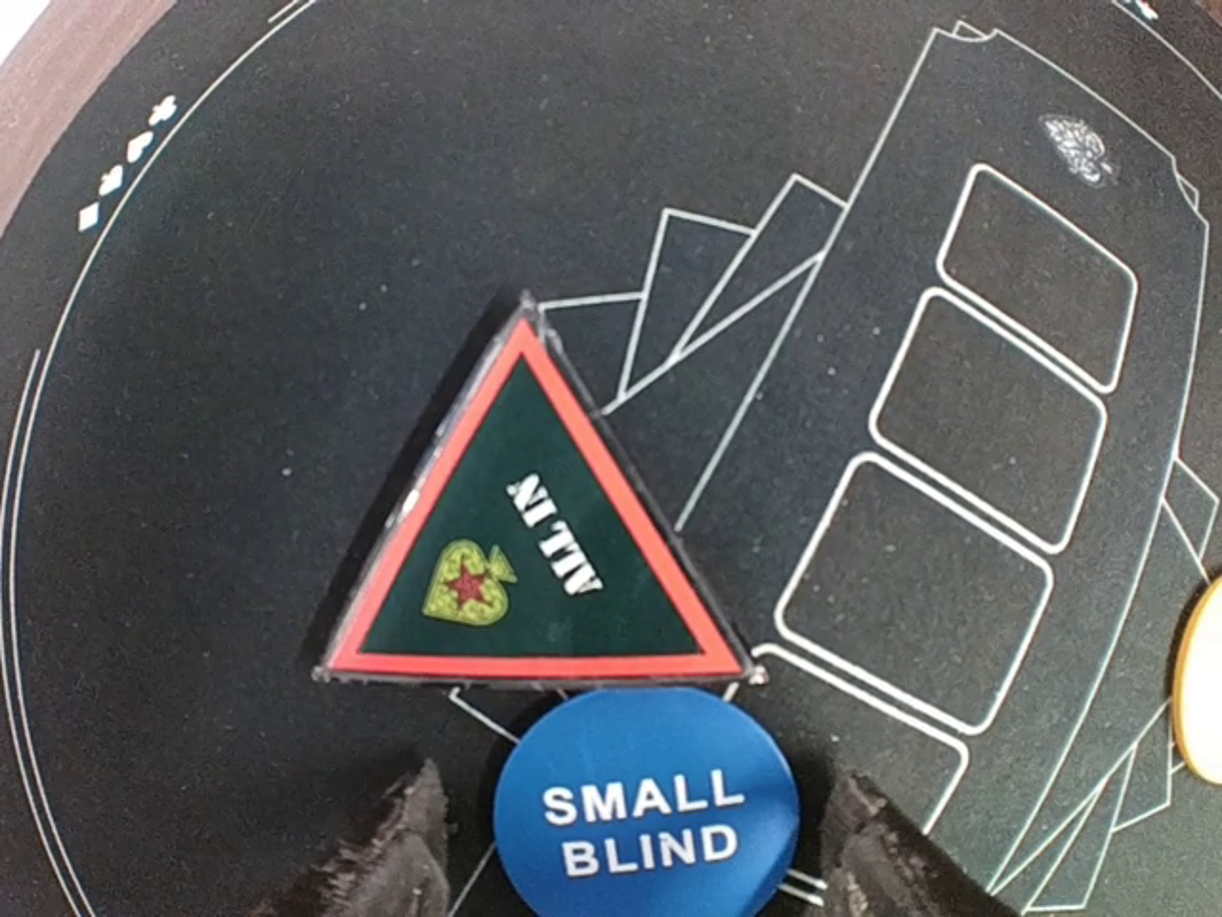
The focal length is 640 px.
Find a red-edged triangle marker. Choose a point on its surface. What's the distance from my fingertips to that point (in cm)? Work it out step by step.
Where the fingertips would meet: pixel (635, 812), depth ≈ 9.3 cm
Red-edged triangle marker: pixel (524, 564), depth ≈ 9.0 cm
Ahead = object depth − fingertip depth = 9.0 − 9.3 = -0.3 cm
Right of the fingertips ≈ -1.6 cm
Down from the fingertips ≈ -4.1 cm
Total distance = √(ahead² + right² + down²) = √((-0.3)² + (-1.6)² + (-4.1)²) = 4.4 cm
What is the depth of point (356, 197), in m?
0.110
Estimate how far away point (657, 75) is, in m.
0.113
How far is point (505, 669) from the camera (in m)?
0.088
